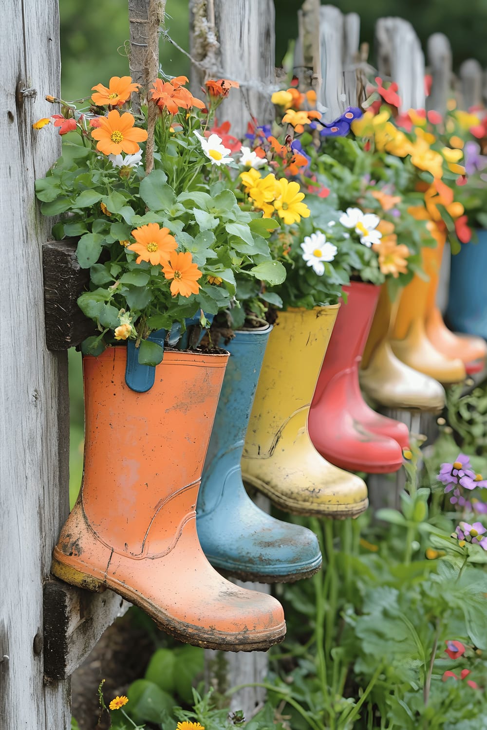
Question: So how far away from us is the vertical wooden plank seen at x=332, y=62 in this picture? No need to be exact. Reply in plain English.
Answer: The distance from the camera to the vertical wooden plank seen at x=332, y=62 is 166 cm.

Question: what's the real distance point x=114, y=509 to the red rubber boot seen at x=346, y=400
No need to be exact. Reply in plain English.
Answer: distance from point x=114, y=509 to the red rubber boot seen at x=346, y=400 is roughly 47 cm

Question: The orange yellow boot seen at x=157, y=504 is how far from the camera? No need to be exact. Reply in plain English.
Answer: From the viewpoint of this photo, the orange yellow boot seen at x=157, y=504 is 118 cm away.

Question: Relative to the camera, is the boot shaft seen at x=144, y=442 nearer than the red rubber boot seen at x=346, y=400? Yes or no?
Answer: Yes.

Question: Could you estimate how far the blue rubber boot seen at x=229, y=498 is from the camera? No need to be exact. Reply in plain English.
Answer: The scene depth at the blue rubber boot seen at x=229, y=498 is 133 cm.

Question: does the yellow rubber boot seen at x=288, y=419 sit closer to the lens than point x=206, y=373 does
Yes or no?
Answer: No.

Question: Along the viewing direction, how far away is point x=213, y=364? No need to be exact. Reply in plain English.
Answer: Point x=213, y=364 appears at a camera distance of 118 cm.

